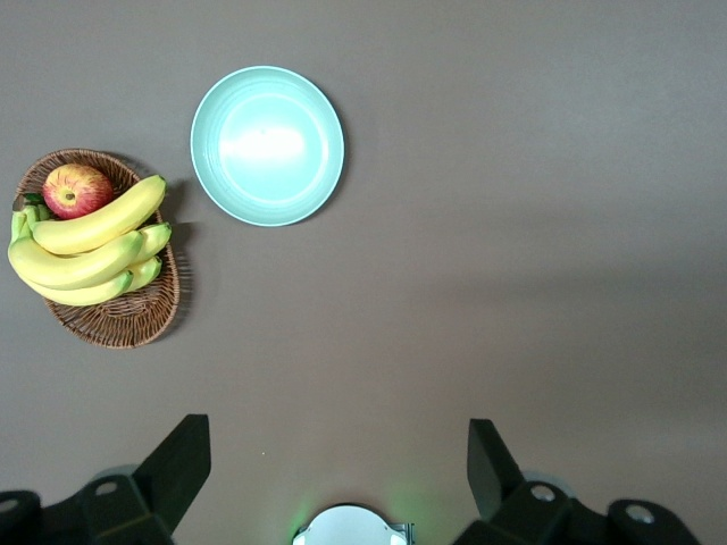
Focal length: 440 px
Is the brown wicker basket located at (130, 320) sitting left or right of the plate located at (266, 144) in the photo?
Answer: left
Would the plate located at (266, 144) be narrow enough for fingers opened to 10 cm?
Answer: no
In the image, does the brown wicker basket located at (130, 320) appear up or down from the plate located at (266, 144)?
Answer: down
